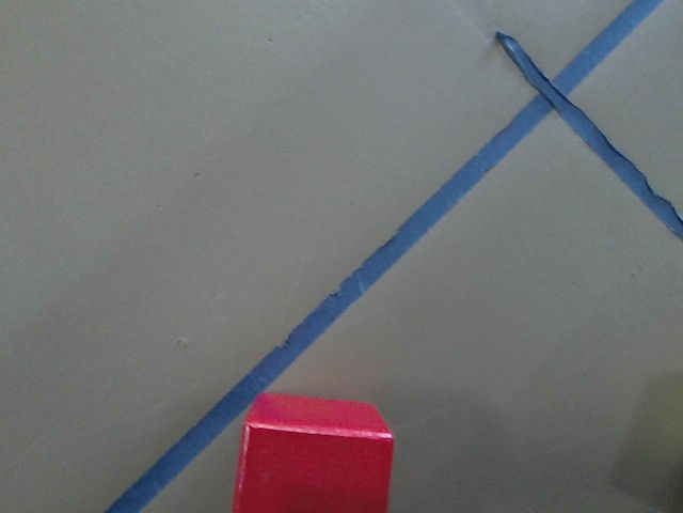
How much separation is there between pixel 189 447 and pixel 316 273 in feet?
0.292

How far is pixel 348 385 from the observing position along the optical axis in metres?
0.212

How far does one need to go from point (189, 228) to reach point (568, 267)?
16.8 centimetres

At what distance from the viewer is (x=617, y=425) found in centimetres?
21.8

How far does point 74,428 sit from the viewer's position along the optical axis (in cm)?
20.3

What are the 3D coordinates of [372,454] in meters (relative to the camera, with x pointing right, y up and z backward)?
(0.010, -0.063, -0.160)

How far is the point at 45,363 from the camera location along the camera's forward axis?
0.205 m

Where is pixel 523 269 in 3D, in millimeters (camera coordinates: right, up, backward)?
(81, -5, -221)

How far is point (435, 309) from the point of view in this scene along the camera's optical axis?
217 mm

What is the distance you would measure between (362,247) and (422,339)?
0.048 meters

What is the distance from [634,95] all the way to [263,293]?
19.6 cm

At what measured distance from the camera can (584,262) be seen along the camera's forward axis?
0.224 metres

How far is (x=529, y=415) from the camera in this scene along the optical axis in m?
0.216

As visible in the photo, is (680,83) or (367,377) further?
(680,83)

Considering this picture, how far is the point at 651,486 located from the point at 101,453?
9.29 inches

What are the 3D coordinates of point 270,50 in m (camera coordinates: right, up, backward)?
(-0.032, 0.093, -0.222)

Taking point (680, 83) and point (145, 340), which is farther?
point (680, 83)

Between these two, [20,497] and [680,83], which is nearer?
[20,497]

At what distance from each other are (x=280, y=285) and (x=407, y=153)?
8.1 cm

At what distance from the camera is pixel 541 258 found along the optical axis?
0.730 ft

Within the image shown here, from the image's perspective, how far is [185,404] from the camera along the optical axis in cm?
20.7
